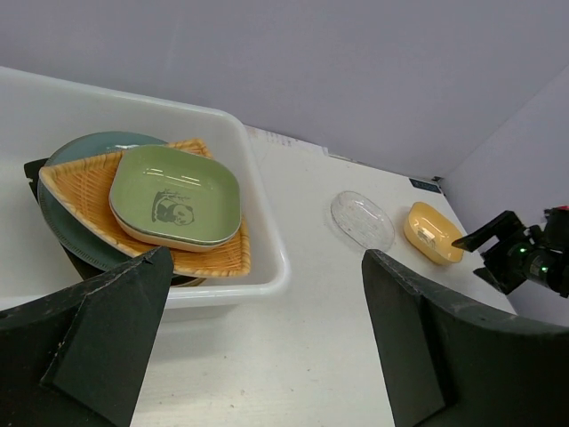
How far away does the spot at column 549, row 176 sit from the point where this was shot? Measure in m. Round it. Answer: About 0.78 m.
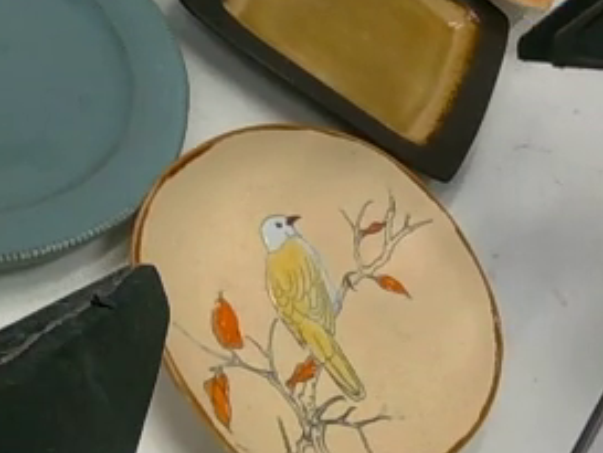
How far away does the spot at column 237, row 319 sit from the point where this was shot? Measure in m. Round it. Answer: About 0.43 m.
